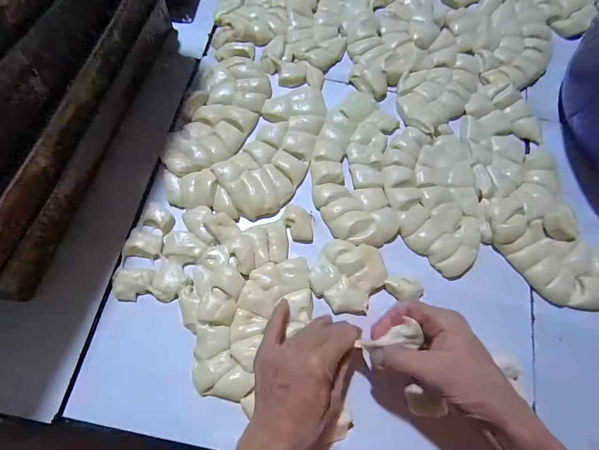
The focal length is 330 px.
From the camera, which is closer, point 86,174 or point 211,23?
point 86,174

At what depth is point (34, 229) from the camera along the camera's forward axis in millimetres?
357

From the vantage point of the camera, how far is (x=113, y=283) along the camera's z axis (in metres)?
0.387

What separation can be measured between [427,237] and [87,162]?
17.03 inches

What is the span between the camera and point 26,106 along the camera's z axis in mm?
316

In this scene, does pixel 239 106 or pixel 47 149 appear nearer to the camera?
pixel 47 149

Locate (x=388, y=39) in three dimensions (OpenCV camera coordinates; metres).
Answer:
(0.141, -0.292, 0.524)

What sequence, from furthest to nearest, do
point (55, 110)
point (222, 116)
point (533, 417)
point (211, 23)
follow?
1. point (211, 23)
2. point (222, 116)
3. point (55, 110)
4. point (533, 417)

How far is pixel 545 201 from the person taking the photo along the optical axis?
43.3cm

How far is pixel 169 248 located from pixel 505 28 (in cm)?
61.6

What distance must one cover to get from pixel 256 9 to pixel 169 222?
0.376m

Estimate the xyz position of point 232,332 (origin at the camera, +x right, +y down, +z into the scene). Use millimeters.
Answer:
(-75, 120, 371)

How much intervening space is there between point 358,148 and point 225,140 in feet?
0.593

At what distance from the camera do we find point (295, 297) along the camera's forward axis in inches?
15.21

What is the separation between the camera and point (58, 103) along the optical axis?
1.134ft

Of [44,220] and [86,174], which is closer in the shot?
[44,220]

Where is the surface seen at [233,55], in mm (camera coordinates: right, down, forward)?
(-100, -258, 507)

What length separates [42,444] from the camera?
2.277 feet

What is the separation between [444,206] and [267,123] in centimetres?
26.6

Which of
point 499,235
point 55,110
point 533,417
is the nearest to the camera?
point 533,417

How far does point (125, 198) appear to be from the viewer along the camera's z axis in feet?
1.603

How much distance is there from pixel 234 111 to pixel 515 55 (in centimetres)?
44.6

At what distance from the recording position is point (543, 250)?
41.8cm
